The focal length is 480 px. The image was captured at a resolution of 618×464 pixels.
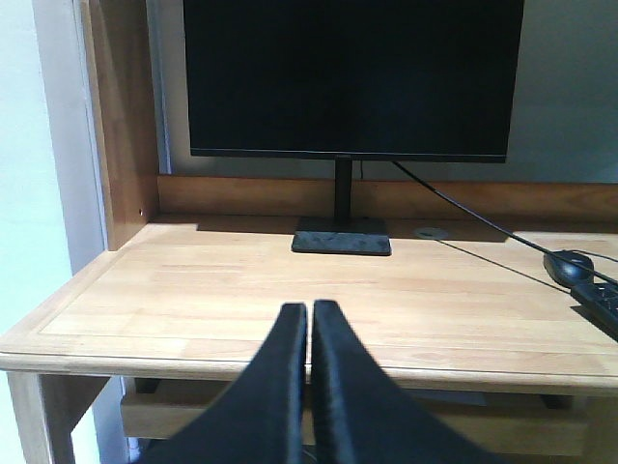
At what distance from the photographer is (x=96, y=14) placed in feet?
2.35

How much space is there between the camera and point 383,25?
2.558 feet

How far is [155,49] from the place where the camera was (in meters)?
0.91

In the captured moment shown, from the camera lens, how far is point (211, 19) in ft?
2.59

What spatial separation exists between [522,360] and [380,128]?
431 millimetres

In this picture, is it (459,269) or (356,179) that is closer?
(459,269)

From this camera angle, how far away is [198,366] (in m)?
0.51

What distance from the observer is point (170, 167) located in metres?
0.99

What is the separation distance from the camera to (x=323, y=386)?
7.2 cm

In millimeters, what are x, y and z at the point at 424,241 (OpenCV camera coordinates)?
(206, 44, 855)

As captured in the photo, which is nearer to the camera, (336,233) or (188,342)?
(188,342)

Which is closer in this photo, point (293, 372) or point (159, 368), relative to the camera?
point (293, 372)

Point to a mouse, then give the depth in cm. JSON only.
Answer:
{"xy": [568, 267], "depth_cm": 72.7}

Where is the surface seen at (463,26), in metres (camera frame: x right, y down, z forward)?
(0.247, -0.304, 0.769)

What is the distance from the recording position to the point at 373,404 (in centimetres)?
6.9

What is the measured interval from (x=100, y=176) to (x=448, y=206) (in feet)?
2.11

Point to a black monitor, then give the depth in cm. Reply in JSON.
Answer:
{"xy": [352, 78], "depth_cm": 80.7}

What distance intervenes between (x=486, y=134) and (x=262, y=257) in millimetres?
431

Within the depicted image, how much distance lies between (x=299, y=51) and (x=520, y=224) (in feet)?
1.89
